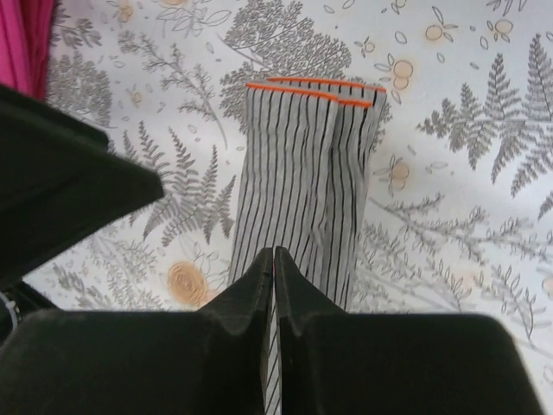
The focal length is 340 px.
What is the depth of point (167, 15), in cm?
25.2
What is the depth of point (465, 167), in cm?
19.5
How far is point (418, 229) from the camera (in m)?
0.211
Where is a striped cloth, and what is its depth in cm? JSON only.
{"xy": [312, 127], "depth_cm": 19.2}
